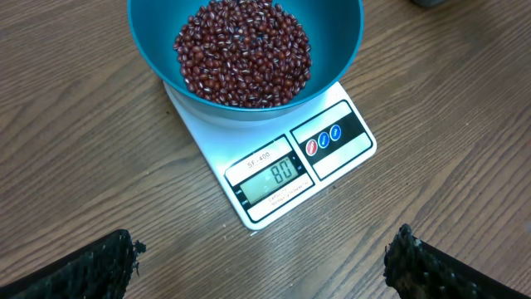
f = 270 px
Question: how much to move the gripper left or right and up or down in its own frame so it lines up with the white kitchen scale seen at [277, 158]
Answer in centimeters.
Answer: Right by 1.0 cm, down by 4.4 cm.

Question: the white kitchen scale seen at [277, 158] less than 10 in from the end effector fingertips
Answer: Yes.

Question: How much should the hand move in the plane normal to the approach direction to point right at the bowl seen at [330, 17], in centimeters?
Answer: Right by 5.5 cm, up by 7.3 cm.

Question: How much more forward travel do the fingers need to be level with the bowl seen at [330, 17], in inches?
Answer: 7.3 in.

